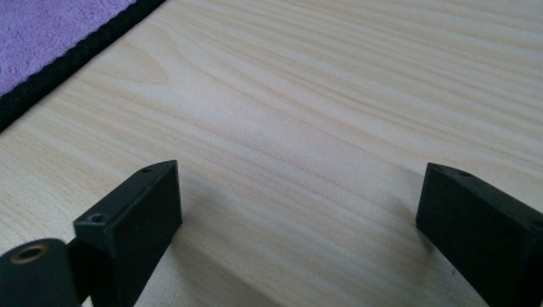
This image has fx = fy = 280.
Measured in 3D, the distance from the surface at (290,289) to the surface at (439,136) is 88 mm.
Checking the surface at (439,136) against the surface at (17,17), the farther from the camera turns out to be the surface at (17,17).
Relative to the surface at (374,257), the surface at (183,81) is further back by 37 mm.
The Euclidean distance from the surface at (17,17) to the surface at (374,257) measures 211 mm.
